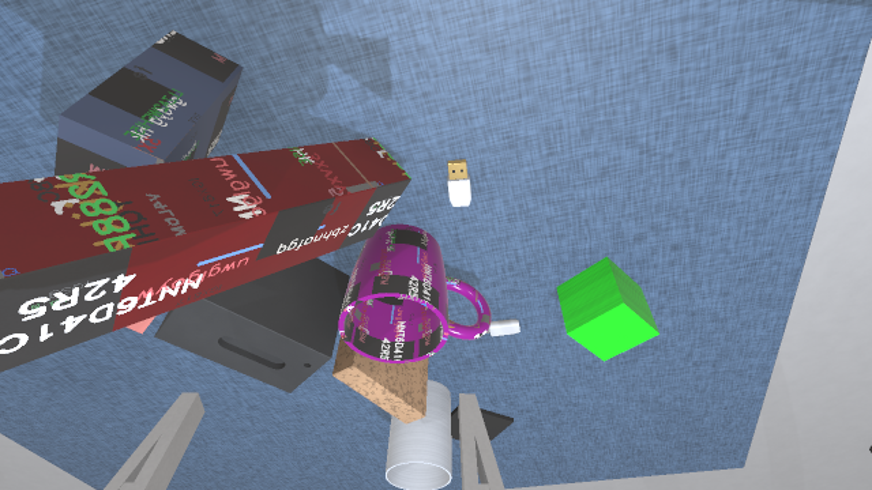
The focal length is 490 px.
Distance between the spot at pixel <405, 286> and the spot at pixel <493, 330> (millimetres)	145
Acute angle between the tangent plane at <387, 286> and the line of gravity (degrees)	1
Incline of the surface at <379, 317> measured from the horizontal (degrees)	86
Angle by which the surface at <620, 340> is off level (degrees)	0
